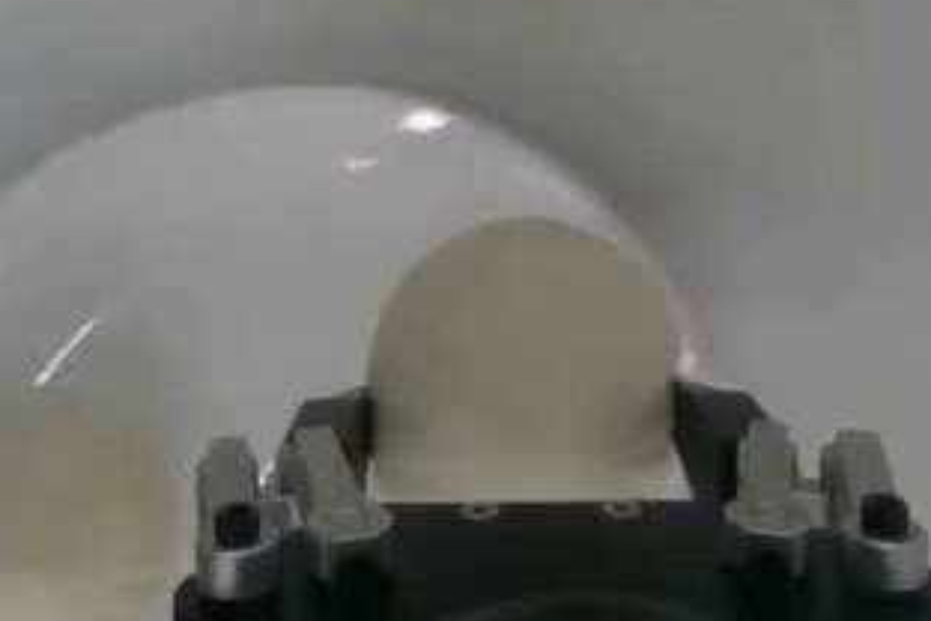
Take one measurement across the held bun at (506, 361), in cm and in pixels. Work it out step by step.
Real size ≈ 6.9 cm
Opposite edges: (368, 361), (675, 361)
Size in pixels = 675 - 368 = 307 px
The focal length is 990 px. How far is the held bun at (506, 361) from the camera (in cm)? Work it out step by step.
Distance from the camera = focal length × real size / size in pixels = 990 × 6.9 / 307 = 22.3 cm
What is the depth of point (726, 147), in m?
0.418
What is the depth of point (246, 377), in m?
0.345
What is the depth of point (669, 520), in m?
0.160
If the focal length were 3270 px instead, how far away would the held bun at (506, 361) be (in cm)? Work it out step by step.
Distance from the camera = focal length × real size / size in pixels = 3270 × 6.9 / 307 = 73.5 cm
